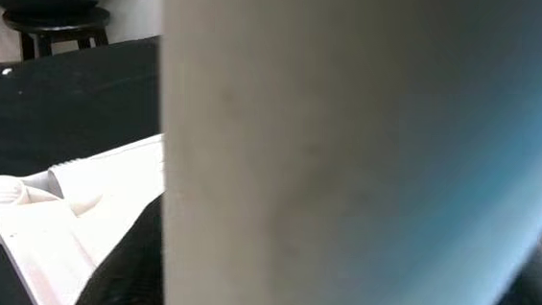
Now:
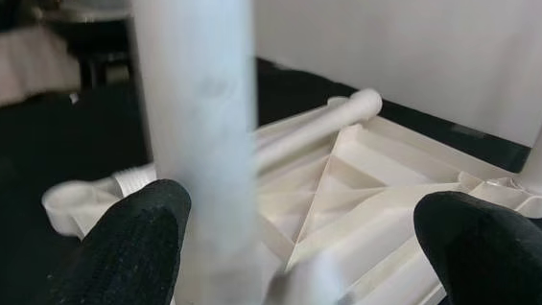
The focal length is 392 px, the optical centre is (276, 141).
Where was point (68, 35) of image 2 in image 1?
[4, 0]
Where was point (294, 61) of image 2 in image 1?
hidden
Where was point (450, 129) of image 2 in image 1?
hidden
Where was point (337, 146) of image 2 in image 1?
hidden
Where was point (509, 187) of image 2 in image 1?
hidden
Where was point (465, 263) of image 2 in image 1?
on the gripper
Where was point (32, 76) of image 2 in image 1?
out of view
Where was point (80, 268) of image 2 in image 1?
on the gripper
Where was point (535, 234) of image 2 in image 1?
on the gripper
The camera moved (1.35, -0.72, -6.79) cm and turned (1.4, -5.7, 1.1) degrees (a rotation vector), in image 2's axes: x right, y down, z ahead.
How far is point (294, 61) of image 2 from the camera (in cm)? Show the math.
Match in image 1: hidden, so can't triangulate
Estimated depth ~ 88.2 cm
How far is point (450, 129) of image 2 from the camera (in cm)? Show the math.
Match in image 1: hidden, so can't triangulate
Estimated depth ~ 70.0 cm
